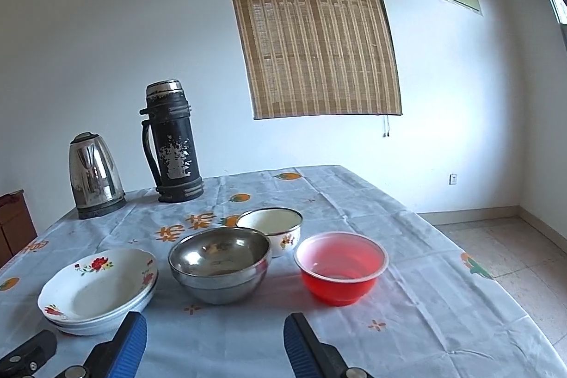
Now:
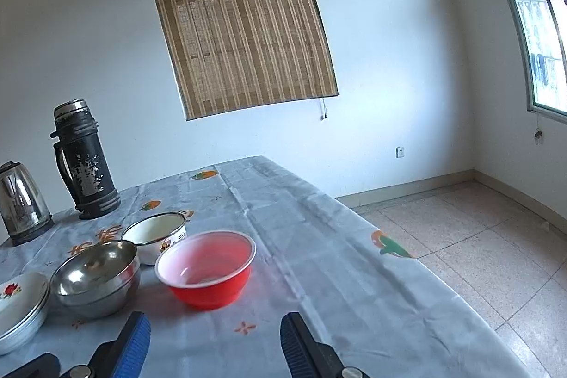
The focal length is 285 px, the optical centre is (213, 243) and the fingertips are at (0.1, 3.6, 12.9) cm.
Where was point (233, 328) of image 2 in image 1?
[366, 324]
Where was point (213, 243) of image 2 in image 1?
[343, 244]
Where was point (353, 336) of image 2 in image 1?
[461, 339]
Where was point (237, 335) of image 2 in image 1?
[372, 331]
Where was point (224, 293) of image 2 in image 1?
[359, 292]
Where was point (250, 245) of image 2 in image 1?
[382, 250]
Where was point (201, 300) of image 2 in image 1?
[337, 296]
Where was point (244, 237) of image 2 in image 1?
[372, 242]
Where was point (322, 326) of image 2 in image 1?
[437, 328]
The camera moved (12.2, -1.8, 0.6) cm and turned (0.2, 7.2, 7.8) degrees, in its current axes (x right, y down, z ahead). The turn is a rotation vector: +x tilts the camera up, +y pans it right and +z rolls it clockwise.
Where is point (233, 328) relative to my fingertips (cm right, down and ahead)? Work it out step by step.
Same point in image 1: (366, 324)
Lens distortion: too large to triangulate
Estimated depth ≈ 28.2 cm
Right of the camera ≈ 2.1 cm
Down from the camera ≈ 8.7 cm
Offset = (right, down, depth) − fingertips = (2.1, 8.7, 28.2) − (0.1, 3.6, 12.9) = (2.0, 5.1, 15.3) cm
Between the fingers? no
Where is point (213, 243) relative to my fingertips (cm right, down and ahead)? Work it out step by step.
Same point in image 1: (343, 244)
Lens distortion: too large to triangulate
Estimated depth ≈ 36.4 cm
Right of the camera = (x − centre x) × depth ÷ focal length = (213 − 213) × 36.4 ÷ 285 = 0.0 cm
Down from the camera = (y − centre y) × depth ÷ focal length = (243 − 243) × 36.4 ÷ 285 = 0.0 cm
Offset = (right, down, depth) − fingertips = (0.0, 0.0, 36.4) − (0.1, 3.6, 12.9) = (-0.1, -3.6, 23.5) cm
Between the fingers? no
